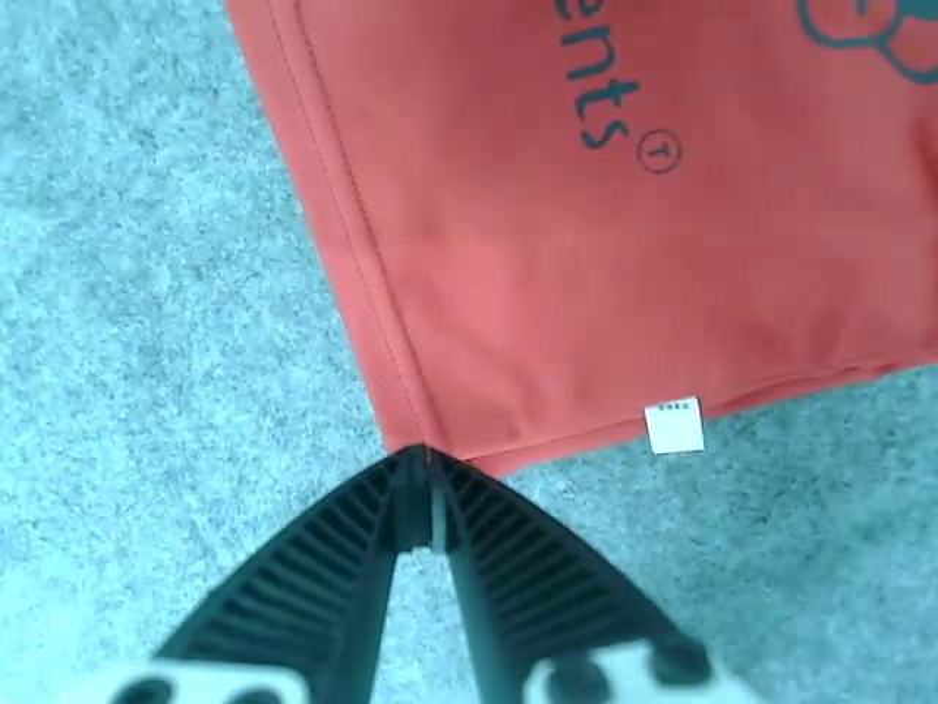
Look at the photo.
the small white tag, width 1.5 cm
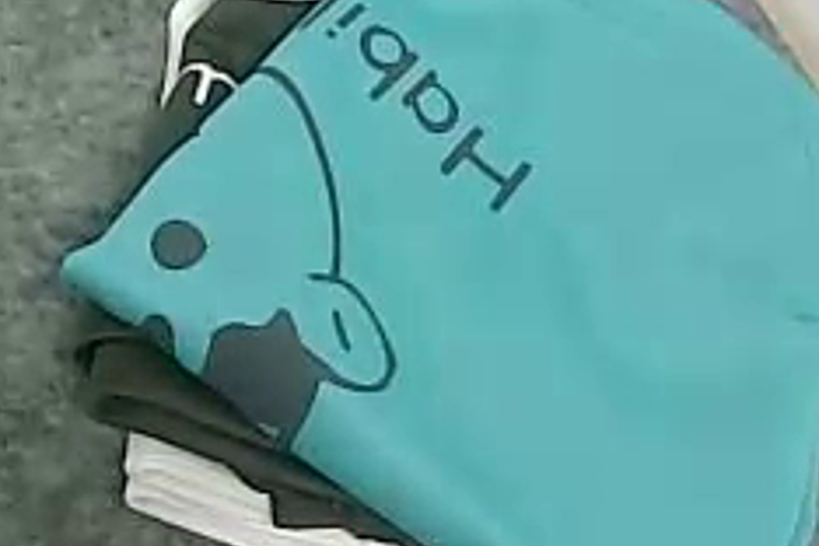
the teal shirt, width 13.9 cm
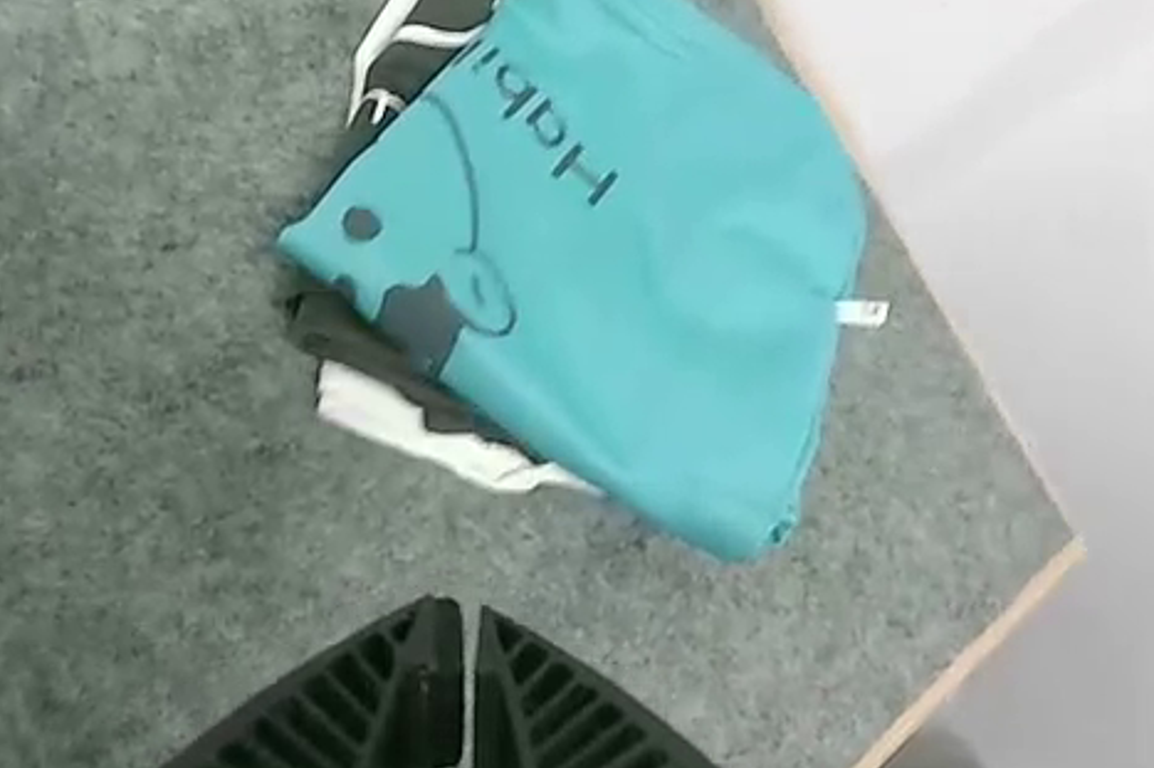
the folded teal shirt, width 14.3 cm
